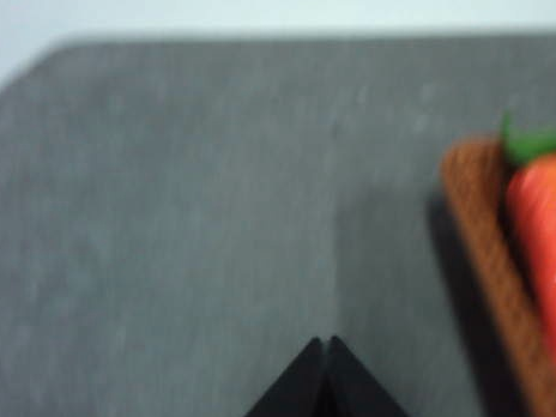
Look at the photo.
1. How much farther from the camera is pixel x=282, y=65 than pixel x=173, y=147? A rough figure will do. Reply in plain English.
Pixel x=282, y=65 is 15 centimeters farther back.
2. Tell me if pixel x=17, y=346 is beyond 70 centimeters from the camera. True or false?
False.
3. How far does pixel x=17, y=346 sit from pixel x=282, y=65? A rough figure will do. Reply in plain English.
approx 42 centimeters
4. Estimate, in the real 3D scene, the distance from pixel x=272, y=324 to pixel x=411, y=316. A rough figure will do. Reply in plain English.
Somewhere around 8 centimeters.
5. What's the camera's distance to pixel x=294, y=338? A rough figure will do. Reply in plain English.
Looks like 29 centimeters.
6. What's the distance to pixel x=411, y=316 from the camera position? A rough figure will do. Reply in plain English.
Around 29 centimeters.
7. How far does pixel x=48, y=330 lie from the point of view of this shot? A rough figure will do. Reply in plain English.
It's 31 centimeters away.
